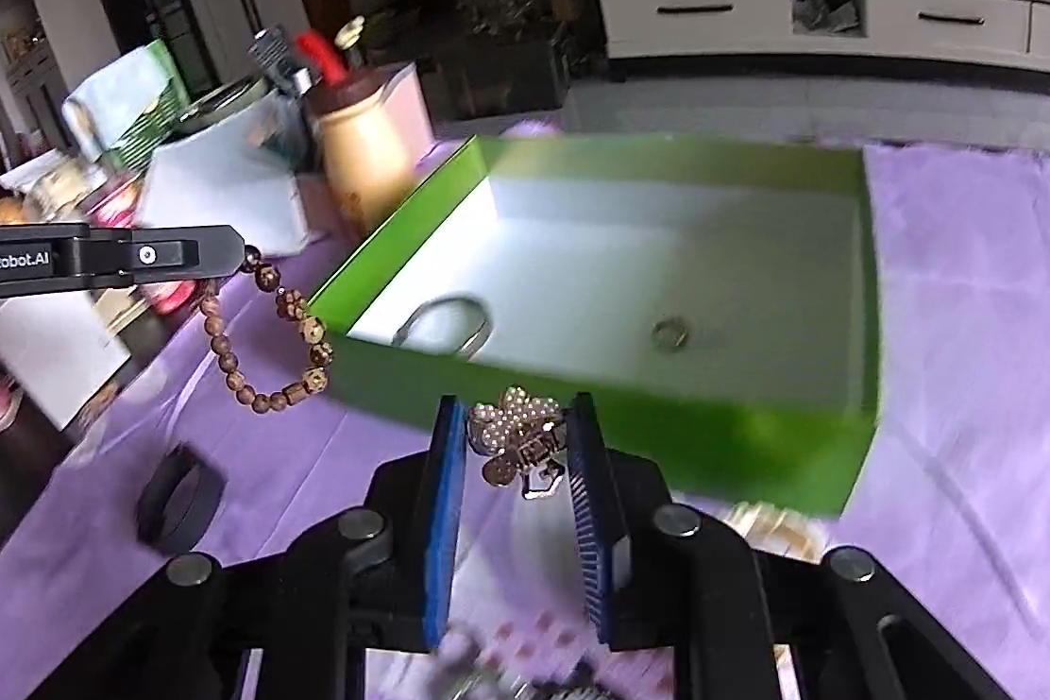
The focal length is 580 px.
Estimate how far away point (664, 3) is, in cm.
161.8
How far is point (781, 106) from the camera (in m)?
1.509
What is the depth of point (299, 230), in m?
0.453
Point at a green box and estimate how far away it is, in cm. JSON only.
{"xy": [584, 241], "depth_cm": 41.0}
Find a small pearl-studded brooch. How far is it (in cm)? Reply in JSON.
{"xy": [520, 433], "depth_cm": 12.2}
